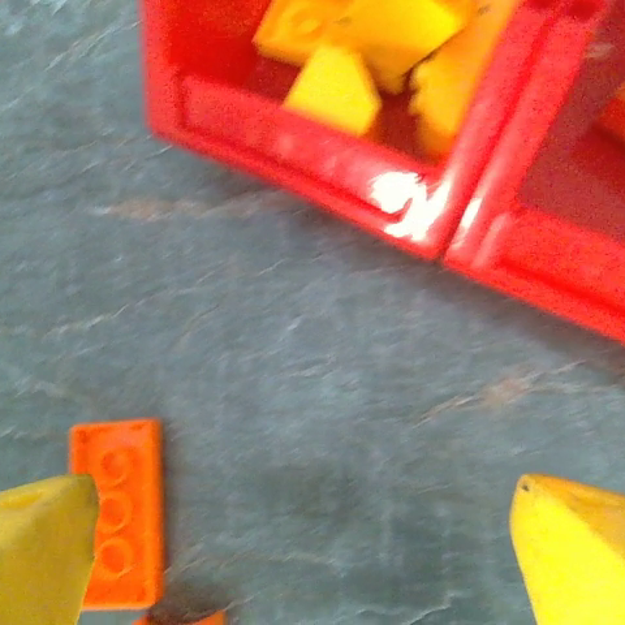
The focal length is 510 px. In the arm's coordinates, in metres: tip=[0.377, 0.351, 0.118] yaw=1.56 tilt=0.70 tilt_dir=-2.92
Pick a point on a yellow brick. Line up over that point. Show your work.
Yellow brick: pixel (333, 91)
Going straight down, the gripper lands at: (353, 461)
Offset right in the picture ~ -0.001 m
Offset up in the picture ~ 0.128 m
Picture right, in the arm's axes = (cos(yaw), sin(yaw)) = (cos(1.56), sin(1.56)) = (0.011, 1.000)
Picture up, in the arm's axes = (-sin(yaw), cos(yaw)) = (-1.000, 0.011)
Move = offset right * picture right + offset up * picture up = -0.001 * (0.011, 1.000) + 0.128 * (-1.000, 0.011) = (-0.128, 0.000) m
New position = tip + move = (0.377, 0.351) + (-0.128, 0.000) = (0.249, 0.351) m
Distance to move = sqrt((-0.128)**2 + 0.000**2) = 0.128 m
Lined up before moving (within 0.02 m)? 0.128 >= 0.02, so no
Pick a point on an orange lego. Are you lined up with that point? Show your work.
Orange lego: pixel (117, 452)
Going straight down, the gripper lands at: (353, 461)
Offset right in the picture ~ -0.086 m
Offset up in the picture ~ 0.003 m
Picture right, in the arm's axes = (cos(yaw), sin(yaw)) = (cos(1.56), sin(1.56)) = (0.011, 1.000)
Picture up, in the arm's axes = (-sin(yaw), cos(yaw)) = (-1.000, 0.011)
Move = offset right * picture right + offset up * picture up = -0.086 * (0.011, 1.000) + 0.003 * (-1.000, 0.011) = (-0.004, -0.086) m
New position = tip + move = (0.377, 0.351) + (-0.004, -0.086) = (0.373, 0.265) m
Distance to move = sqrt((-0.004)**2 + (-0.086)**2) = 0.086 m
Lined up (within 0.02 m)? 0.086 >= 0.02, so no
